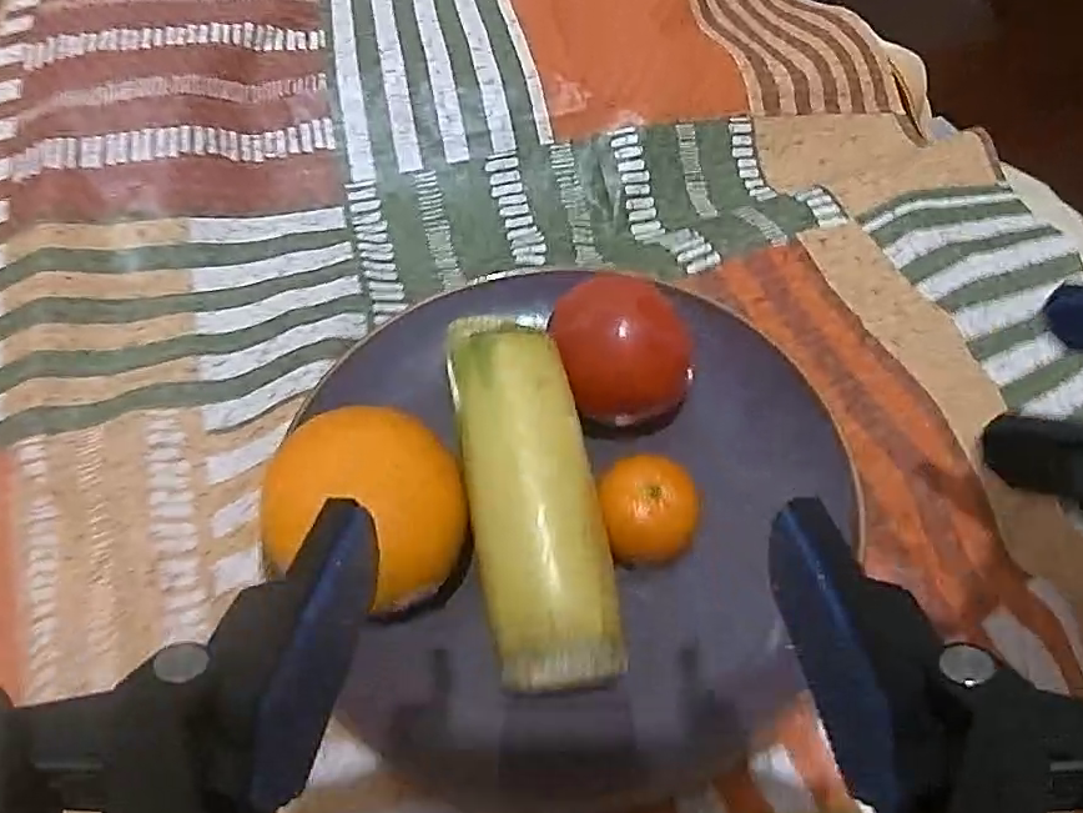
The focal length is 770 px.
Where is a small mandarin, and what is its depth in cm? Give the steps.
Pixel: (648, 507)
Opposite edges: (641, 455), (663, 564)
Size in pixels = √((663 − 641)² + (564 − 455)²) = 111 px
Real size ≈ 3.4 cm
Distance from the camera = focal length × real size / size in pixels = 770 × 3.4 / 111 = 23.6 cm
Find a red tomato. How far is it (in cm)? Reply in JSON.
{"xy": [620, 345], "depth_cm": 23.9}
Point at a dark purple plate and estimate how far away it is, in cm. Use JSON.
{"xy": [739, 411], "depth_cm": 26.2}
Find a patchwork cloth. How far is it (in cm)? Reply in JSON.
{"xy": [177, 136], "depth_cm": 32.2}
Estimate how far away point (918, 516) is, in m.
0.24
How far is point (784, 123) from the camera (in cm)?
41.1
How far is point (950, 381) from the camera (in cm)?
27.0
